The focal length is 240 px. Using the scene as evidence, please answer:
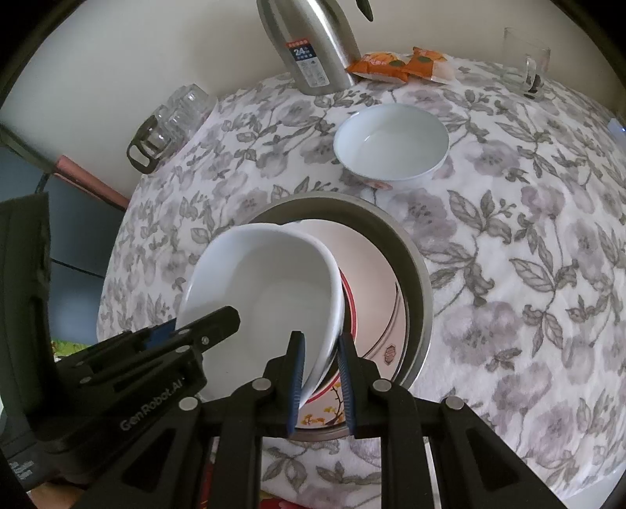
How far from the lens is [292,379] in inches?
3.19

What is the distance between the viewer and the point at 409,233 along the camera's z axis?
0.720 ft

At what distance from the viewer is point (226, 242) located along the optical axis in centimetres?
14.9

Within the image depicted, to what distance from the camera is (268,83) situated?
40.8 cm

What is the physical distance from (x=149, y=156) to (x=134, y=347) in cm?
56.9

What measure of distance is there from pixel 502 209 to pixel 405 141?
5.06 inches

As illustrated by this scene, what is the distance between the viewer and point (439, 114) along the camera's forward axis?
23.8 cm

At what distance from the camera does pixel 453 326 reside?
0.602ft

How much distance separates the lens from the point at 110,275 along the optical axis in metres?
0.45

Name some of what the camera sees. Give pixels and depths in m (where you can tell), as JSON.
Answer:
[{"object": "smaller white bowl", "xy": [391, 143], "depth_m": 0.229}, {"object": "metal basin", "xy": [415, 282], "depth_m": 0.177}, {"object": "plate", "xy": [376, 313], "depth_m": 0.185}, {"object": "large white bowl", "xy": [266, 290], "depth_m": 0.176}, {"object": "drinking glass", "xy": [526, 63]}, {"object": "steel thermos", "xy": [313, 47]}]

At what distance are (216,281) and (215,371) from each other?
0.06 m

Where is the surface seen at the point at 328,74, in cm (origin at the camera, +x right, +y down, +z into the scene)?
(1.7, -31.8, 28.2)

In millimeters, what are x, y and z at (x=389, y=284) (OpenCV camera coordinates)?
(54, 6, 175)

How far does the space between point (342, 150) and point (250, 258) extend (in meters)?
0.14

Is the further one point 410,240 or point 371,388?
point 410,240

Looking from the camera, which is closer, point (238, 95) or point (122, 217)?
point (238, 95)

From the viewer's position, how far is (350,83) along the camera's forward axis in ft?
0.99

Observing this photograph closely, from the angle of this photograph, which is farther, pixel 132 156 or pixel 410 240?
pixel 132 156
